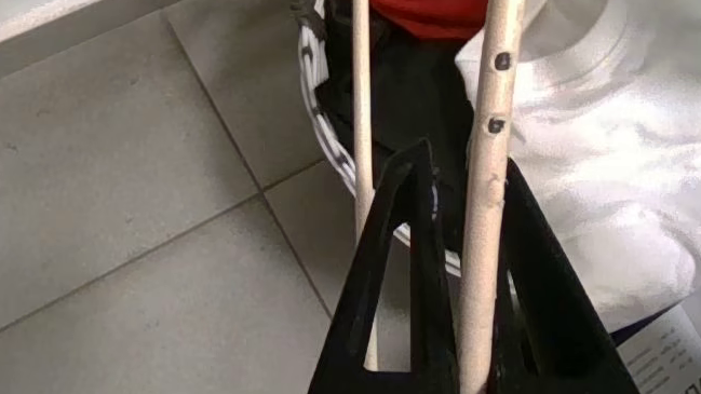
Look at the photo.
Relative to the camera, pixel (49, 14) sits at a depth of 72.7 cm.
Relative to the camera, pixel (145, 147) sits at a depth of 80.5 cm.
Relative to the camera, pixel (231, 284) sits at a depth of 80.6 cm.
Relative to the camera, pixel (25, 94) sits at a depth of 78.8 cm.
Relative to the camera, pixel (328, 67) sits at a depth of 50.3 cm.
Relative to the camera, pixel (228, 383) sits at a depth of 79.4 cm.
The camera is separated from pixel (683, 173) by 49.4 cm.
